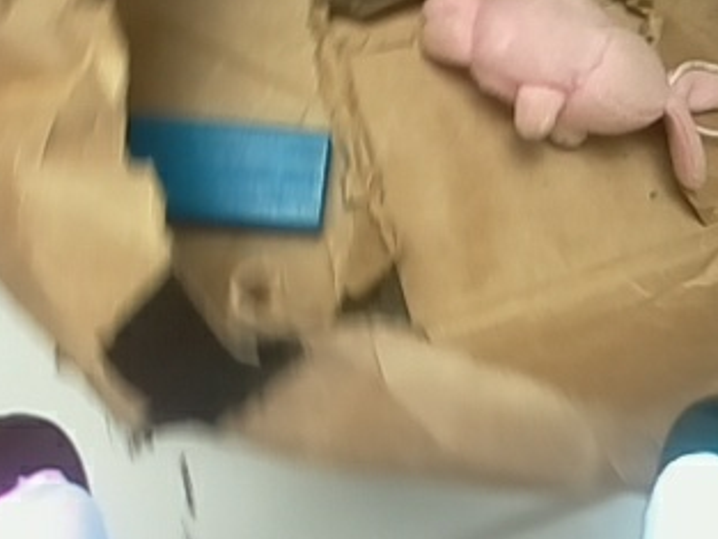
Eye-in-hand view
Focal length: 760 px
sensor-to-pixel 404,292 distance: 24.8 centimetres.
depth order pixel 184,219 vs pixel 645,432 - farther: Pixel 184,219.
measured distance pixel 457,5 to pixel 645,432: 15.3 centimetres.
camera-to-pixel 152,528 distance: 24.4 centimetres.
